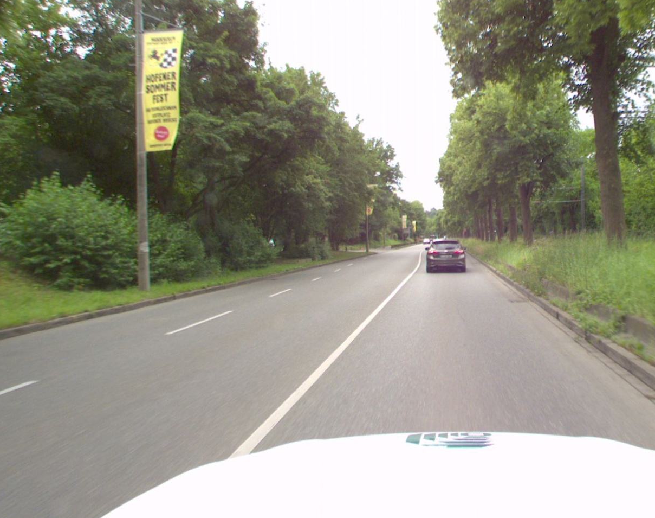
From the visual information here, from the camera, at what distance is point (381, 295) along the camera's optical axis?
47.0 feet

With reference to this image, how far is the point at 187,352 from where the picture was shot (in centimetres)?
800

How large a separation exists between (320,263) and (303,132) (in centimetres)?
1197

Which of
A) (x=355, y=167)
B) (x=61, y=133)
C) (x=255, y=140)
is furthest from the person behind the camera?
(x=355, y=167)

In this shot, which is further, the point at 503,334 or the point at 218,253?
the point at 218,253

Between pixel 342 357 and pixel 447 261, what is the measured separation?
622 inches

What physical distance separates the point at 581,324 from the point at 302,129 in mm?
18474

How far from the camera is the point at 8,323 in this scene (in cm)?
1136

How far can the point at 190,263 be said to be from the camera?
834 inches

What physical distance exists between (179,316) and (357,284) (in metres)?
7.15

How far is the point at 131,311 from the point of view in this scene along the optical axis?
14.6m

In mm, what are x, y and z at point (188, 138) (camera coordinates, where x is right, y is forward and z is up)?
(-5245, 22357, 4754)

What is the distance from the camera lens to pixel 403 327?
910 cm

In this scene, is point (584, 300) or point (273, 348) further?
point (584, 300)

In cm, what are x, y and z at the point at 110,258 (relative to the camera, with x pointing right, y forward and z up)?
(-651, 1839, 7)

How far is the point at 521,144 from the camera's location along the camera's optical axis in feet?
81.6

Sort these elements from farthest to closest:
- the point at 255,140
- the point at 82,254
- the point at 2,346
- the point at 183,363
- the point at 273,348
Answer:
the point at 255,140
the point at 82,254
the point at 2,346
the point at 273,348
the point at 183,363

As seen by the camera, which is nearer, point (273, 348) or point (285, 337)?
point (273, 348)

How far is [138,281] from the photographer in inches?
745

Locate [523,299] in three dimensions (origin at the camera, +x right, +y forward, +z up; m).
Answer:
(4.84, 12.27, -0.99)

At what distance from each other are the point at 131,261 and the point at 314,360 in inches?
494

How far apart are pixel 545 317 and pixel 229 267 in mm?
19775

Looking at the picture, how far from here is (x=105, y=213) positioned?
1852 centimetres
